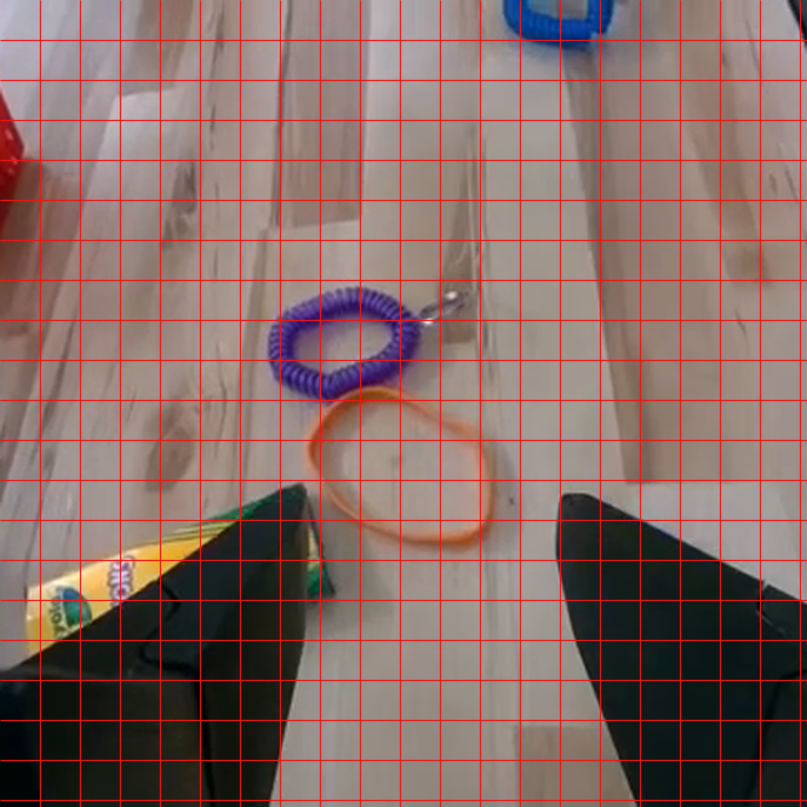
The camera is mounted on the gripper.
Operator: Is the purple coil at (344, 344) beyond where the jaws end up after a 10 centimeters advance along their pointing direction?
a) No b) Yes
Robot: b)
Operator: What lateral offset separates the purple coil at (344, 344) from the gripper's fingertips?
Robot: Left 1.9 centimeters.
